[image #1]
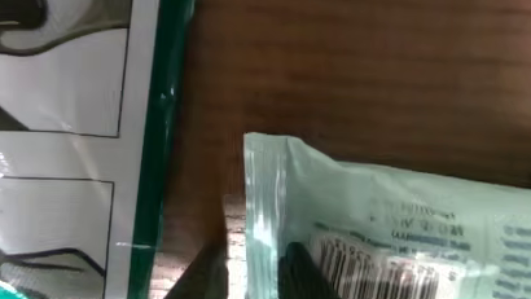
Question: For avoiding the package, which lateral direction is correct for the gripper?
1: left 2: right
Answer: 1

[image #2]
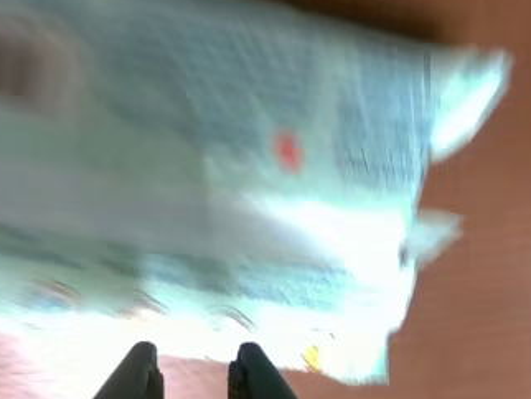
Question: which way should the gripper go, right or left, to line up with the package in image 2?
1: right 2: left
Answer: 2

